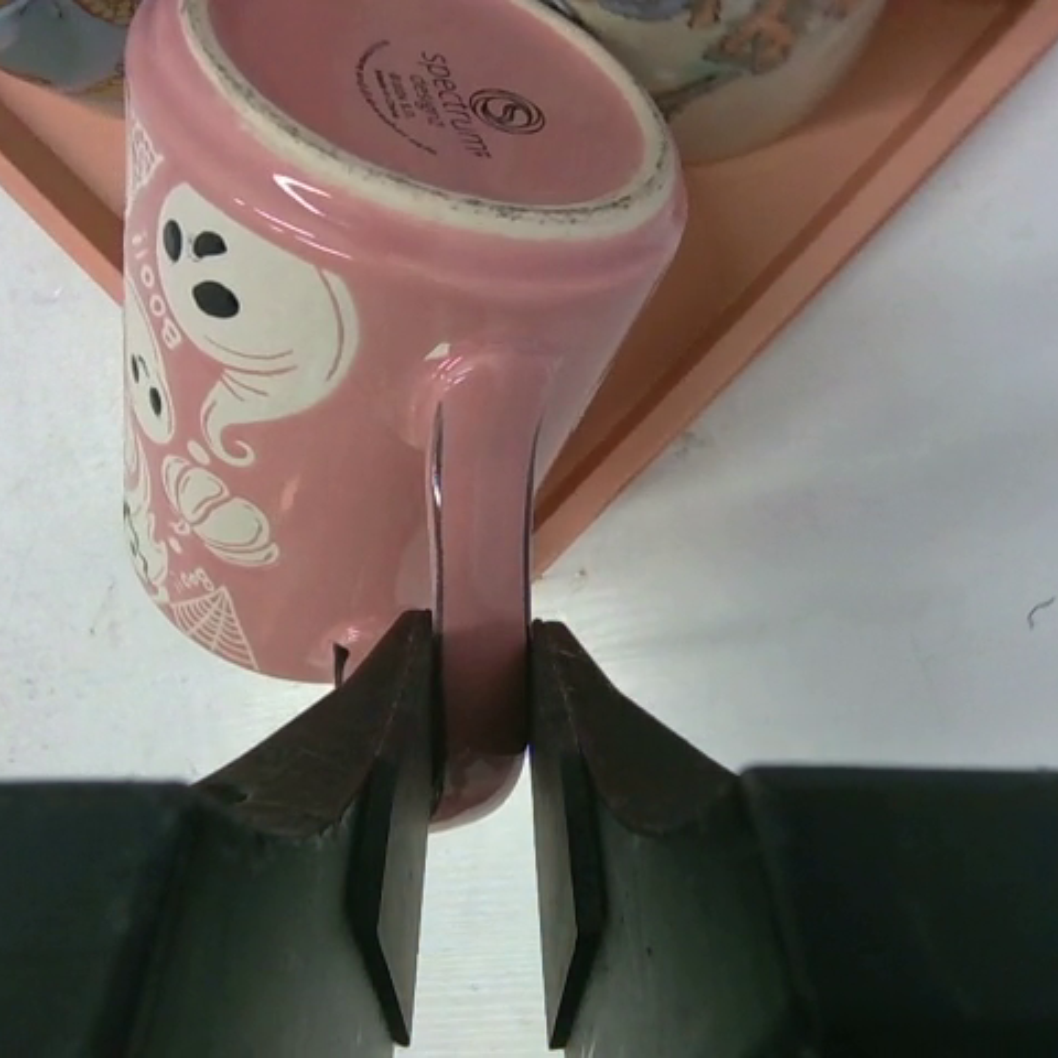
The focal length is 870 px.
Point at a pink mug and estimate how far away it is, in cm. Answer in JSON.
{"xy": [408, 208], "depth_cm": 10.9}
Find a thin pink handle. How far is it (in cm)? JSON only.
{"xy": [492, 406], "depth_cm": 12.4}
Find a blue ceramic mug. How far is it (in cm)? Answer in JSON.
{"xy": [60, 45], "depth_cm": 18.9}
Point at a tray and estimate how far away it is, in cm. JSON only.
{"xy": [785, 210], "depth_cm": 22.0}
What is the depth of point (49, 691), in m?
0.302
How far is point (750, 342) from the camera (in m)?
0.206
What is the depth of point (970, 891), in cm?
3.1
